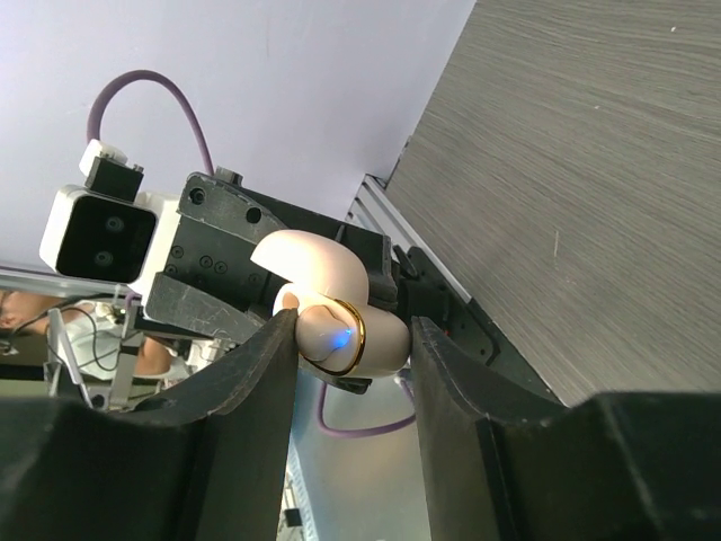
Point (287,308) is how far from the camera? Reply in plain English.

Approximately 153 millimetres.

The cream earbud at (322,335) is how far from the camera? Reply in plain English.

Approximately 134 millimetres.

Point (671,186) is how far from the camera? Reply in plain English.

Approximately 322 millimetres.

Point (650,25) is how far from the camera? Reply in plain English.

Approximately 356 millimetres.

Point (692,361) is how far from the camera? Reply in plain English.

Approximately 292 millimetres.

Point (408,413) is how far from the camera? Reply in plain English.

Approximately 538 millimetres.

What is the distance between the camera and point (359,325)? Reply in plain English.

132 millimetres.

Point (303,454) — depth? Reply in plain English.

That's 761 millimetres.

